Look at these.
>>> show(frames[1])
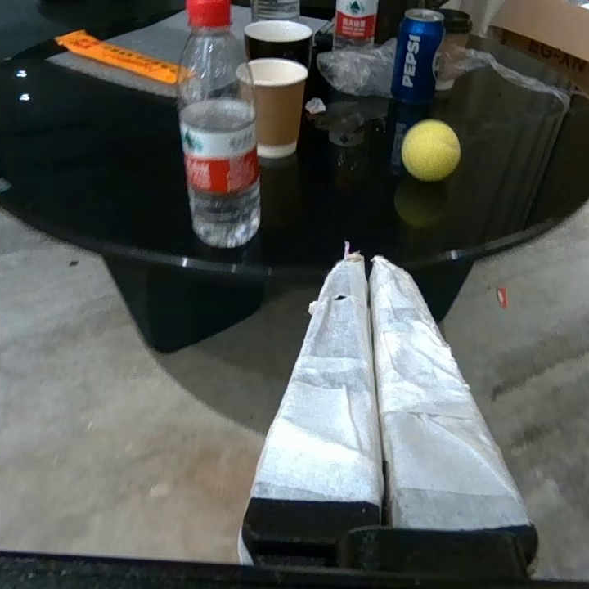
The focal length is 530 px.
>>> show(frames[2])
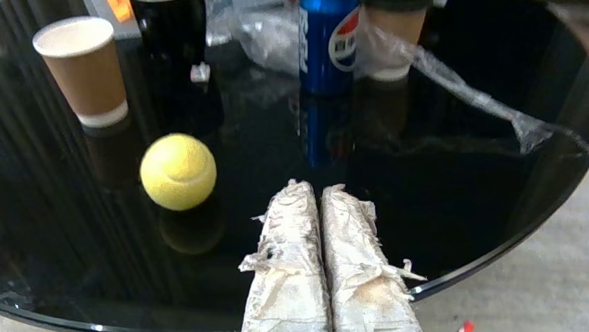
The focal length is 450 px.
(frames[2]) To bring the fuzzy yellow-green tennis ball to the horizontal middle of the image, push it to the right.
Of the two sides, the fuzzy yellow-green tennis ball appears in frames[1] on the right.
